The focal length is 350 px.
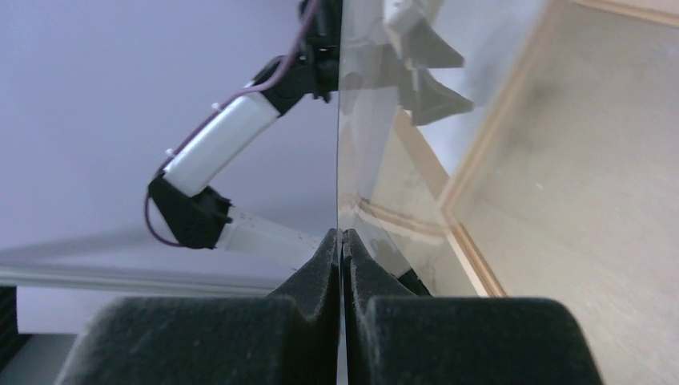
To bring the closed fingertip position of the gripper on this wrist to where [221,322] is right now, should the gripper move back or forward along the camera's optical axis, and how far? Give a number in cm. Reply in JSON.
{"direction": "back", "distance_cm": 11.7}

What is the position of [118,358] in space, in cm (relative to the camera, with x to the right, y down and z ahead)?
(-2.0, 1.4, 3.0)

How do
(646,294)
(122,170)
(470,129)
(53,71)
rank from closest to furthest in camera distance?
1. (646,294)
2. (470,129)
3. (53,71)
4. (122,170)

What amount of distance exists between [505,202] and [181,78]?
0.673 m

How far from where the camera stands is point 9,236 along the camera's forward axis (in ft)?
2.581

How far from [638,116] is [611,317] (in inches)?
6.88

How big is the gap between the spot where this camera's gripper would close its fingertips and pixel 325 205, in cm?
77.1

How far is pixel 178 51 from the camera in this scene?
70.7 cm

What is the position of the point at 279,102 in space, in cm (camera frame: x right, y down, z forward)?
(-8.7, -12.6, 45.5)

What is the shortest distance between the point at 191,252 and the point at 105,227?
0.203 meters

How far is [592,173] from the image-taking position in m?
0.330

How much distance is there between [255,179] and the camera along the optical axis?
85.0 centimetres

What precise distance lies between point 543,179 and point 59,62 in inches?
34.15

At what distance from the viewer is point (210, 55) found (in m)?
0.723

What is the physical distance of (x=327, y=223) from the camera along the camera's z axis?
0.942 m

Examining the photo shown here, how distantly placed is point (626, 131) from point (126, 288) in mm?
1031

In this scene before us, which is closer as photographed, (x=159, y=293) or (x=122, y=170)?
(x=122, y=170)

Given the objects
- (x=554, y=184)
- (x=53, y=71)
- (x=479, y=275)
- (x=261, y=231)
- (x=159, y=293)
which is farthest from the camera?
(x=159, y=293)

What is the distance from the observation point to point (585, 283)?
0.322m

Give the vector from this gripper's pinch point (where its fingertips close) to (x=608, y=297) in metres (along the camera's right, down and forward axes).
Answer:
(0.232, 0.071, 0.152)

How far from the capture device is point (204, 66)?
729 millimetres

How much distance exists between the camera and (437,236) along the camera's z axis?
57.2 cm

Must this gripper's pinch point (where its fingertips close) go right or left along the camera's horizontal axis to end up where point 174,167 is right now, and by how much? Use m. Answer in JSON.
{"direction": "left", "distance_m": 0.233}

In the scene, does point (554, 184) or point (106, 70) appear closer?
point (554, 184)

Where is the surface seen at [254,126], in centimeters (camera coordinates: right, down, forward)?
(-12.3, -9.6, 46.5)

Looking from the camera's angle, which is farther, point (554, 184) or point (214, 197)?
point (214, 197)

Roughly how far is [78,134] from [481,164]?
0.803 meters
